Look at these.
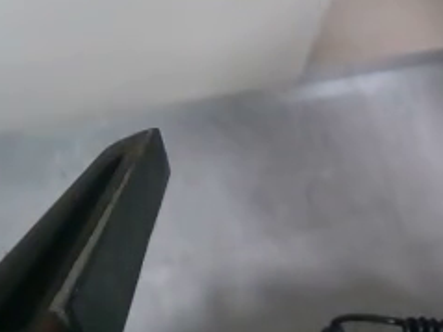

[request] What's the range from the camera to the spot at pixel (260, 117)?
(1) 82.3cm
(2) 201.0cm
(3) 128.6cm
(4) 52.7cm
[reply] 1
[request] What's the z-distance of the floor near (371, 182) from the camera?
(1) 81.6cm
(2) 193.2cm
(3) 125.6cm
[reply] 1
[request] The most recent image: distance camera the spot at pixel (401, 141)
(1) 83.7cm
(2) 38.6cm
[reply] 1
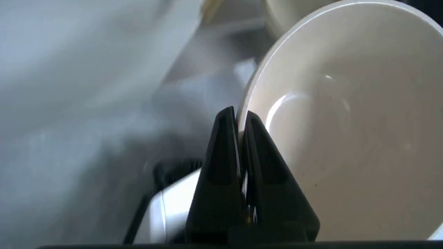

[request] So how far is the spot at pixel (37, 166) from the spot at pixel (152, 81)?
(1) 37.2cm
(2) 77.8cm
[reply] 1
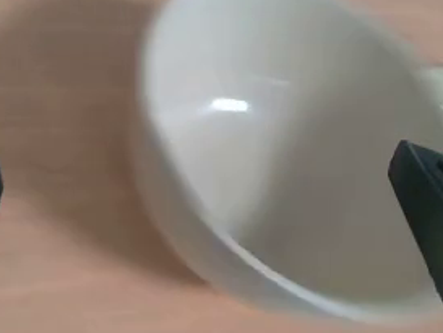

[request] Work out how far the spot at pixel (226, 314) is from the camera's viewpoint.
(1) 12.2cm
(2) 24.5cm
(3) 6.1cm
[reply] 2
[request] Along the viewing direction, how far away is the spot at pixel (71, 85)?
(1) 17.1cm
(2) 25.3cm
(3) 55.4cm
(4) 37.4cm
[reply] 2
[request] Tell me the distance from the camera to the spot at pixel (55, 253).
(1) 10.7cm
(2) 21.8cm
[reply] 2
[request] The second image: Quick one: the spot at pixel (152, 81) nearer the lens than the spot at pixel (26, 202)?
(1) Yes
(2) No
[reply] 2
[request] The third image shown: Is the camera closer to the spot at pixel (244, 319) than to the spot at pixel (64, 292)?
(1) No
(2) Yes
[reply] 1
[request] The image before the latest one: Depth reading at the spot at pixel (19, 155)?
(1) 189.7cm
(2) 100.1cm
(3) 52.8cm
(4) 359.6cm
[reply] 3
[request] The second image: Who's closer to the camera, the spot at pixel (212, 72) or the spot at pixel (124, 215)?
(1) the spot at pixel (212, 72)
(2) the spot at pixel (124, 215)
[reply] 2
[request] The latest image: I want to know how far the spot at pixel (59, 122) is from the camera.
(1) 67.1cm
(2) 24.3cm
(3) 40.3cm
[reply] 2
